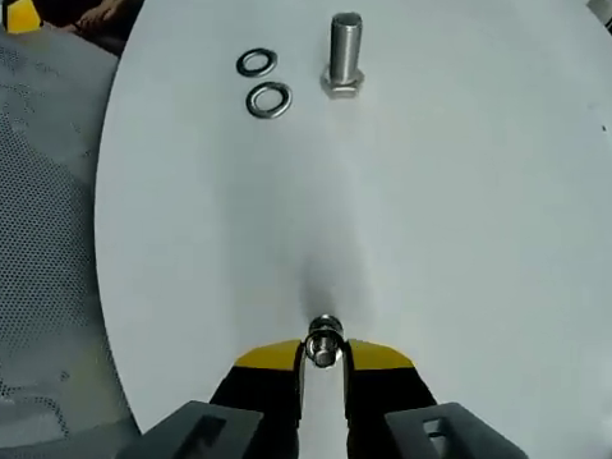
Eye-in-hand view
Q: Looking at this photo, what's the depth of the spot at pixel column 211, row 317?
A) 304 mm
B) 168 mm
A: B
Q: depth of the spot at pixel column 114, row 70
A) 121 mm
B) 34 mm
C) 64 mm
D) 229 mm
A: D
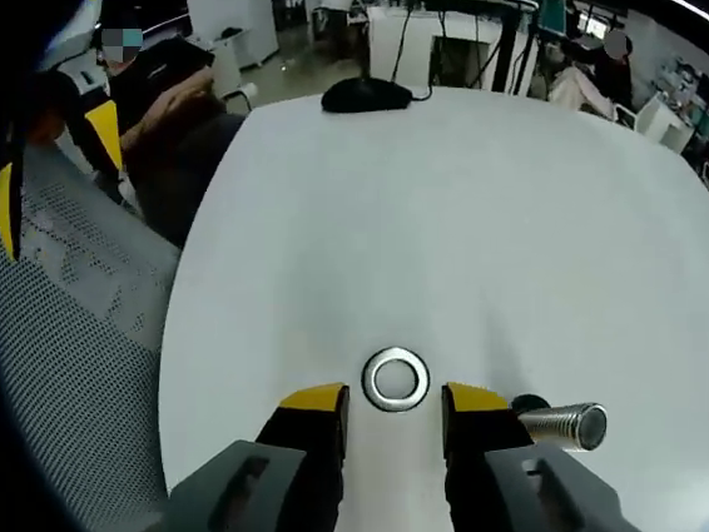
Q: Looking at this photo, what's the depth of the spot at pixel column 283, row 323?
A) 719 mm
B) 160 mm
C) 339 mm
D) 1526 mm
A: B
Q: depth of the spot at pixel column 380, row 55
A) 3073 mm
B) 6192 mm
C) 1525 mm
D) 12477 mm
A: C
